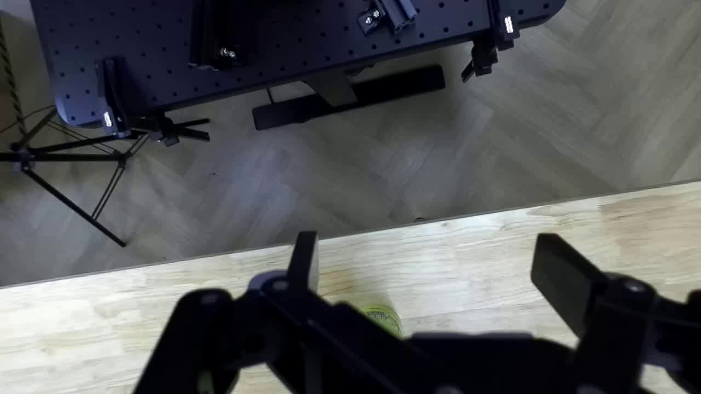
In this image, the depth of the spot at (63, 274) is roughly 1.446 metres.
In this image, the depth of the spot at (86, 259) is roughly 1.434 metres.
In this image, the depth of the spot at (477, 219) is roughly 0.586 metres.
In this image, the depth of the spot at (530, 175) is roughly 1.290 metres.
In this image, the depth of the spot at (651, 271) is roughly 0.571 metres.
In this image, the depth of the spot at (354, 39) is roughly 0.566 metres.
